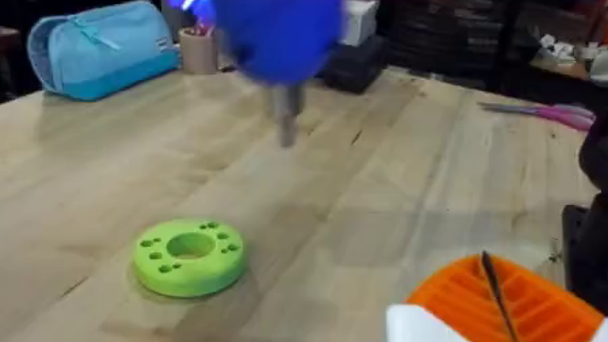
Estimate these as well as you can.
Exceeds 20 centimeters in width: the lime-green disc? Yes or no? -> No.
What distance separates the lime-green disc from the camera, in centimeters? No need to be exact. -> 44 centimeters.
